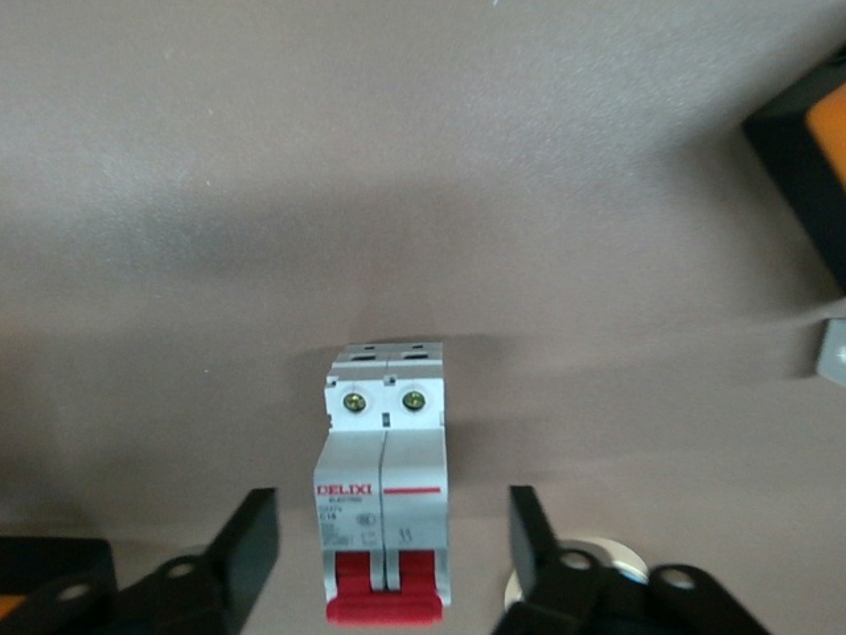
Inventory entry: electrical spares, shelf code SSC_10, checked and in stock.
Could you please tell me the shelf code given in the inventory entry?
The shelf code is SSC_10.
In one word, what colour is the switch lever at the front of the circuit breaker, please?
Red
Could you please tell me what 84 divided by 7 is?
84 divided by 7 is 12.
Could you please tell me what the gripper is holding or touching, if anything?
The gripper does not appear to be holding anything, as its jaws are open and apart.
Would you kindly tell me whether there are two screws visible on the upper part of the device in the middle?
Yes, two screws are visible on the upper part of the device.
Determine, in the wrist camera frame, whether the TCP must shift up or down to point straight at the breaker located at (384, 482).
up
